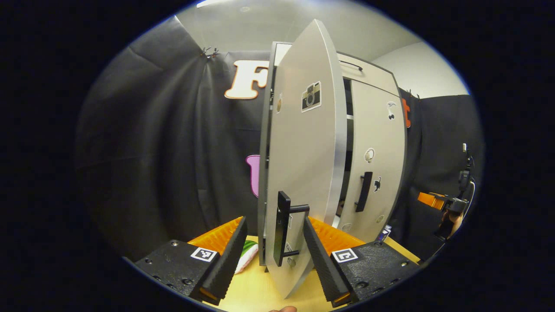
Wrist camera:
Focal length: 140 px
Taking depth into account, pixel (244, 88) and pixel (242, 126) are 25.2 centimetres apart.
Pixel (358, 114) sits 35.0 centimetres from the camera.
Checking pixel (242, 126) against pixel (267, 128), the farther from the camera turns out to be pixel (242, 126).
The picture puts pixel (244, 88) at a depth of 67.1 centimetres.
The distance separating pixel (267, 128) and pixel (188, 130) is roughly 48.8 centimetres.
